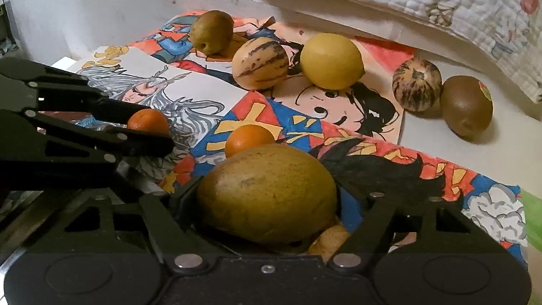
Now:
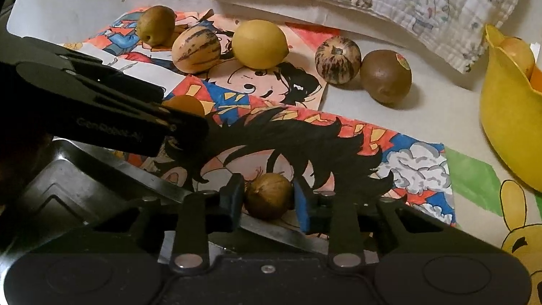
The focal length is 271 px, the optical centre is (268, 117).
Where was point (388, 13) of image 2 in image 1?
[468, 34]
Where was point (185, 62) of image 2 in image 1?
[247, 77]
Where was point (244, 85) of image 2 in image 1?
[315, 108]
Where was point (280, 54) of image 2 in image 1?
[355, 74]
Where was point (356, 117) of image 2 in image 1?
[437, 154]
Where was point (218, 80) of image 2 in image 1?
[285, 99]
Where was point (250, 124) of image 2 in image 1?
[325, 158]
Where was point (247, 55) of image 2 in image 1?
[318, 73]
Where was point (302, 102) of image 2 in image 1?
[380, 132]
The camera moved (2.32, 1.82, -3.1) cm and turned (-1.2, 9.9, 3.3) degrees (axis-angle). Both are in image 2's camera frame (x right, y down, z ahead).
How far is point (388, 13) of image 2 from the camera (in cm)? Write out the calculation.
In image 1: (468, 34)
Lens distortion: too large to triangulate
Depth: about 27.5 cm
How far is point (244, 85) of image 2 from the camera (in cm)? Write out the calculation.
In image 1: (315, 108)
Lens distortion: small
Without the rotation = (315, 108) rotated by (1.2, -9.9, -3.3) degrees = (267, 101)
Parallax in x = 267 - 244 = 23 px
Pixels from centre = 267 - 268 = -1 px
Depth = (focal length * move right - pixels from centre * move ahead) / parallax = (271 * 2.32 - (-1) * (-3.1)) / 23 = (628.72 - 3.1) / 23 = 625.62 / 23 = 27.2 cm
